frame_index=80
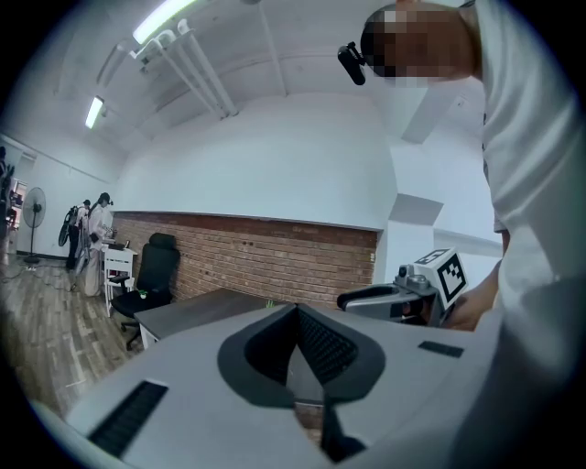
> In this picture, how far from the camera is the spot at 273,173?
115.0 centimeters.
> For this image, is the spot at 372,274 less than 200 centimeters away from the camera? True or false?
True.
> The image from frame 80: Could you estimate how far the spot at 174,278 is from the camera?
135.2 centimeters.
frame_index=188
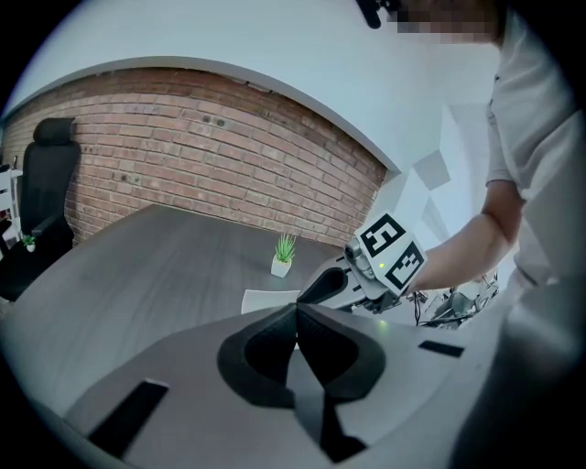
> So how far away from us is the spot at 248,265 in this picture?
39.2 centimeters.
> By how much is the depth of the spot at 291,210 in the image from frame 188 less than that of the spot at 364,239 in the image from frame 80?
30.1 centimeters.
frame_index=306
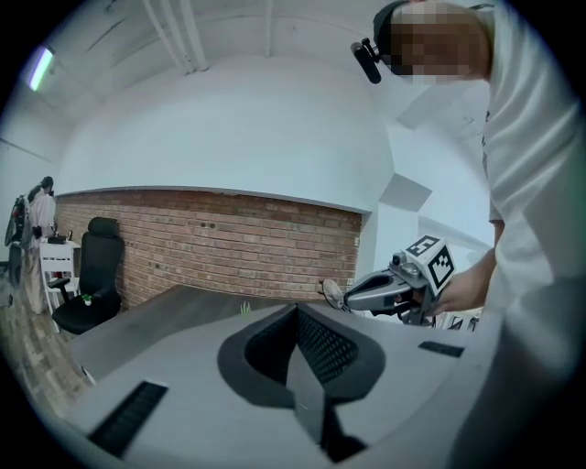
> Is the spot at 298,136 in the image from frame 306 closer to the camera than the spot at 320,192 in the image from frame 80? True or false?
True.
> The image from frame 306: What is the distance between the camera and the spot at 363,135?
89.9 centimeters.
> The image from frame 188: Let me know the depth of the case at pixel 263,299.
25.4 centimeters.
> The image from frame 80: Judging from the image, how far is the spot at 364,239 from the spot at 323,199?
48.3 centimeters.
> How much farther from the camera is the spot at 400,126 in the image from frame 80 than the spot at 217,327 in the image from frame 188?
70.8 centimeters.
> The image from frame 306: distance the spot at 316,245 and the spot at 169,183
111.0 centimeters.
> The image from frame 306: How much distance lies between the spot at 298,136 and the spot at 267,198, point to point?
48.1 centimeters.
